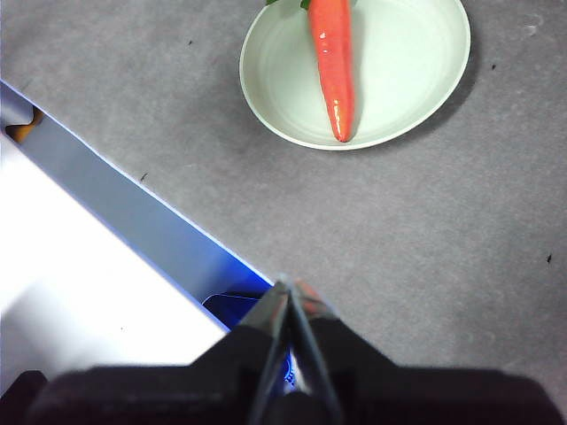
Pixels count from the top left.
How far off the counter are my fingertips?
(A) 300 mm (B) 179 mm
B
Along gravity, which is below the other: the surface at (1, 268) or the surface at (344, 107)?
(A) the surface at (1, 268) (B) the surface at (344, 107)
A
